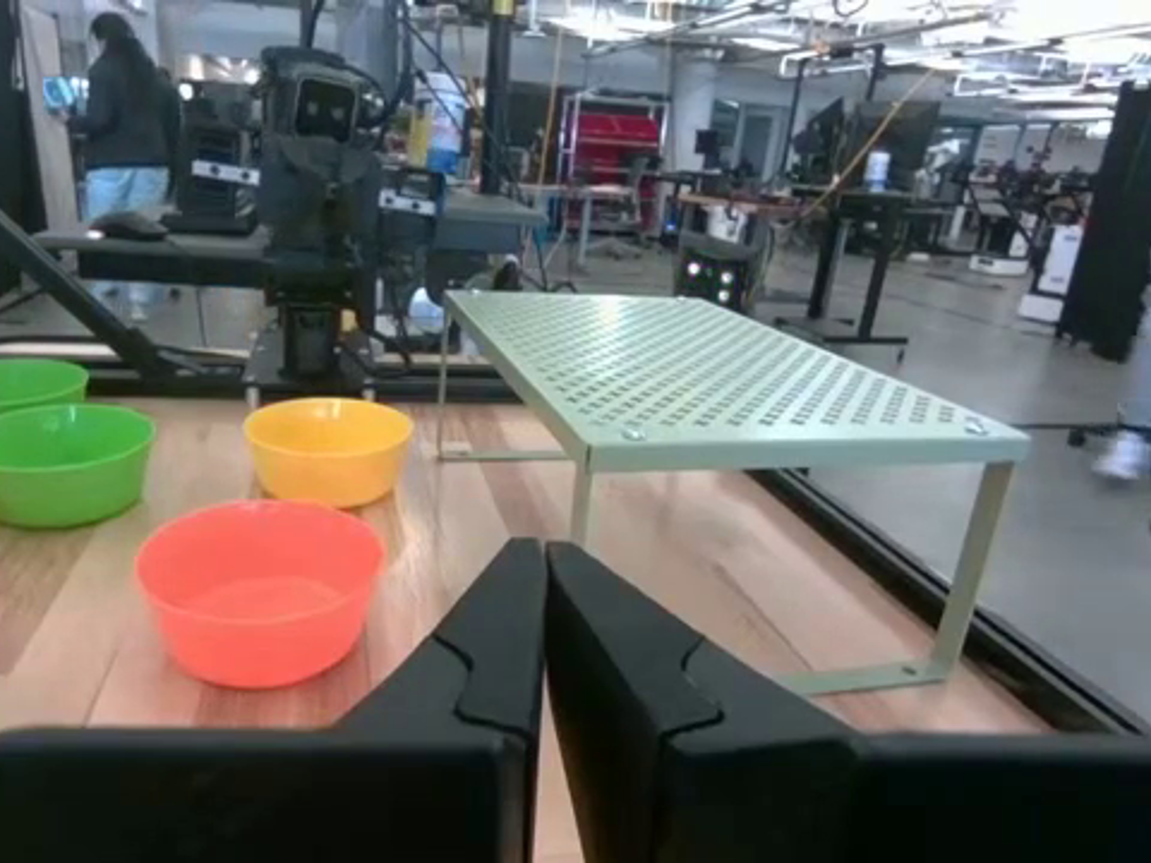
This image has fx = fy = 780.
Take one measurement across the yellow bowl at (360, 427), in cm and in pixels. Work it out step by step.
Physical span ~ 10.1 cm
Edge pixels: (252, 453), (404, 453)
Apparent span = 404 - 252 = 152 px
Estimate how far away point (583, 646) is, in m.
0.081
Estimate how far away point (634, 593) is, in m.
0.087
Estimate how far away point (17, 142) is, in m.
4.011
